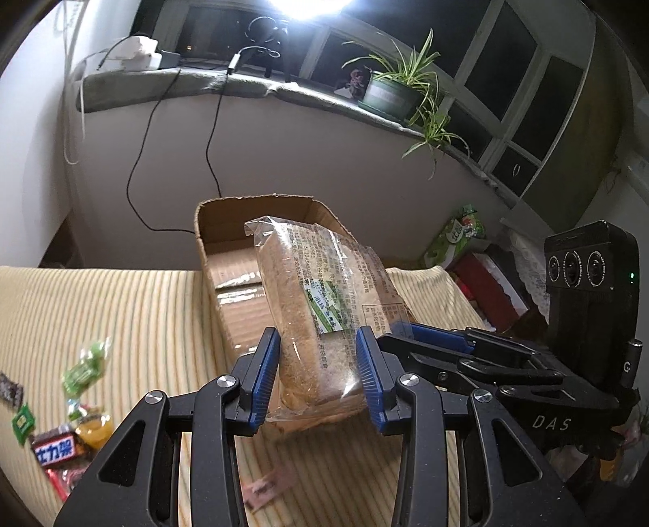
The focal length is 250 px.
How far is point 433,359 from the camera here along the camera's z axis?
0.103 m

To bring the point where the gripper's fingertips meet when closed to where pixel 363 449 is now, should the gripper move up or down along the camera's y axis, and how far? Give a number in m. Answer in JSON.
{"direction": "down", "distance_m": 0.133}

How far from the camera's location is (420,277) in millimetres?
398

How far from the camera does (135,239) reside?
488mm

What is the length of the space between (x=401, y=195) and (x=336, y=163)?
0.238 m

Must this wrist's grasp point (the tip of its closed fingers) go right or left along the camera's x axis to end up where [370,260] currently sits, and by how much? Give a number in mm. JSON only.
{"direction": "right", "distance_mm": 35}

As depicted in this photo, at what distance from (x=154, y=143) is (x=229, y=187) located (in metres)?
0.202

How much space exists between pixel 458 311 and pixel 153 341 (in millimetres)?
434

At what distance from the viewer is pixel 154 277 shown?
0.763ft

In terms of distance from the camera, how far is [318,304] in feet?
0.394

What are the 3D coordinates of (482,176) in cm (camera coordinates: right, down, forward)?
(55.8, -31.7, 68.0)

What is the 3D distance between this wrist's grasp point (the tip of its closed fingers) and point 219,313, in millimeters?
87

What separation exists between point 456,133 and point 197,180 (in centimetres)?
166.1

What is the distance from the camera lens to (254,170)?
498 mm

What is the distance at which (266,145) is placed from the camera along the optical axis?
0.462m

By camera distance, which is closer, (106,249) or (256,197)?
(256,197)

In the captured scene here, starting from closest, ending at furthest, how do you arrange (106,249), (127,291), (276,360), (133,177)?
(276,360) < (127,291) < (133,177) < (106,249)

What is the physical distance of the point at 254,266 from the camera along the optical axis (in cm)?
29.3

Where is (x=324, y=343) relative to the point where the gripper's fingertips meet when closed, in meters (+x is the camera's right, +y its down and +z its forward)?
(0.003, -0.001, -0.020)

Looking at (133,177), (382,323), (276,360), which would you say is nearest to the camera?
(276,360)

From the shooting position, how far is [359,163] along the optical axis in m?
0.561

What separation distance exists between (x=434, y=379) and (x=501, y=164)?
7.354 ft

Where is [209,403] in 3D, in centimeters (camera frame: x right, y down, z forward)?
(-3.4, 4.2, 6.3)

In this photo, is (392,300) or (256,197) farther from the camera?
(256,197)

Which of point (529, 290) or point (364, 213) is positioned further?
point (529, 290)

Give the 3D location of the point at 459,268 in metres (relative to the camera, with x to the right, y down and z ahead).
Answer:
(0.521, -0.002, 0.823)

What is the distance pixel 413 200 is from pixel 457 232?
23.8cm
